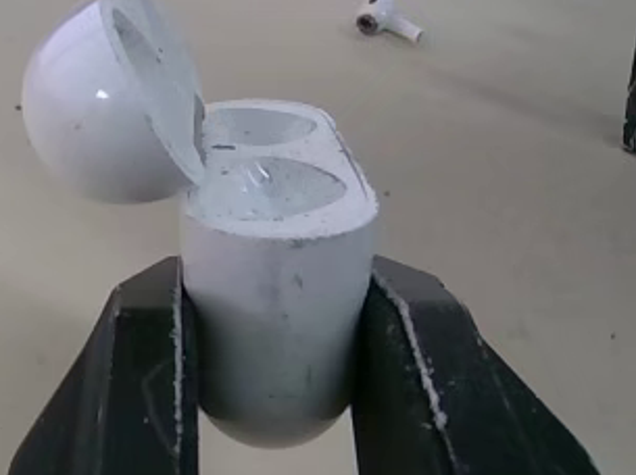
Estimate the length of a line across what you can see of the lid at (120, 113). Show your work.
True span ~ 1.8 cm
Endpoints: (63, 24), (172, 194)
Apparent span = sqrt((172 - 63)**2 + (194 - 24)**2) = 202 px
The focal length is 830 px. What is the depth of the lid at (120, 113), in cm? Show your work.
Depth = focal length * true span / apparent span = 830 * 1.8 / 202 = 7.4 cm
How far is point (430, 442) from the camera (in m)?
0.07
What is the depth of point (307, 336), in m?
0.08
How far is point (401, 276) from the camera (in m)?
0.09
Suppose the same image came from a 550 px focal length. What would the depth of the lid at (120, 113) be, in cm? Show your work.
Depth = focal length * true span / apparent span = 550 * 1.8 / 202 = 4.9 cm
